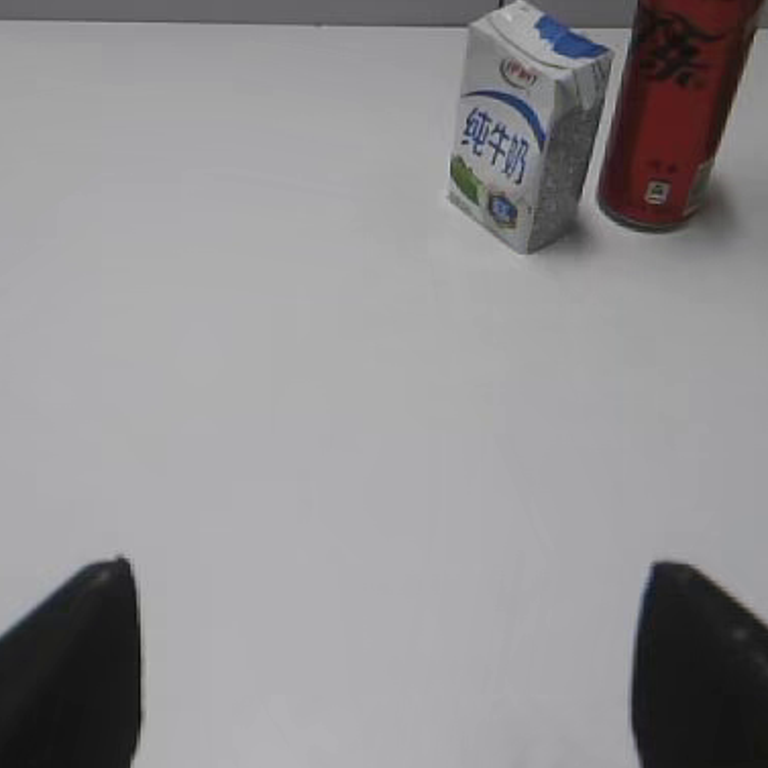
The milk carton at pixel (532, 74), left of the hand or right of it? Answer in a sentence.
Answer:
From the hand's current position, the milk carton at pixel (532, 74) is to the right.
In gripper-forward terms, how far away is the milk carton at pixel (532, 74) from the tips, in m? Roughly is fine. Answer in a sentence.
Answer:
To be level with the milk carton at pixel (532, 74), the gripper must still advance 0.36 m.
